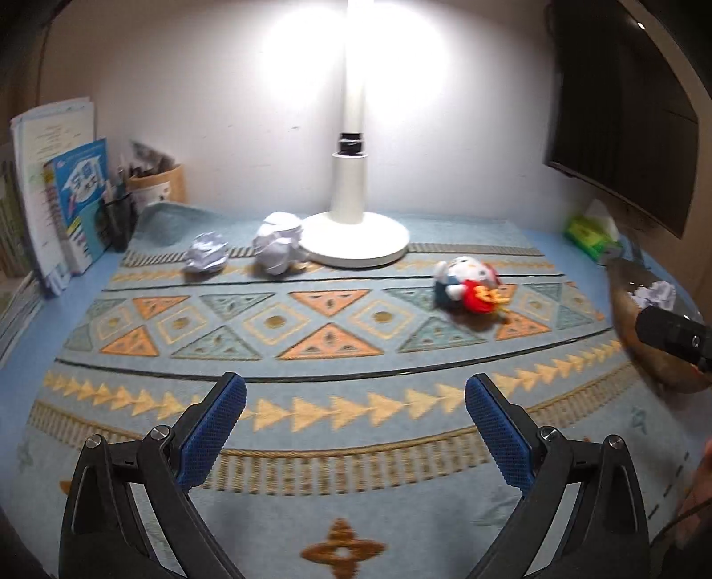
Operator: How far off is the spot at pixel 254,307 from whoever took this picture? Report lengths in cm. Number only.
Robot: 25.6
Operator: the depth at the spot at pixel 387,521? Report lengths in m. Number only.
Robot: 0.114
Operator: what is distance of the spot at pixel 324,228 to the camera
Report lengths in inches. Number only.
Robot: 14.4
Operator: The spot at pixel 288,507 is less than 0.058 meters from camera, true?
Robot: No
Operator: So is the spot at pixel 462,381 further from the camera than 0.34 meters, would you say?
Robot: No
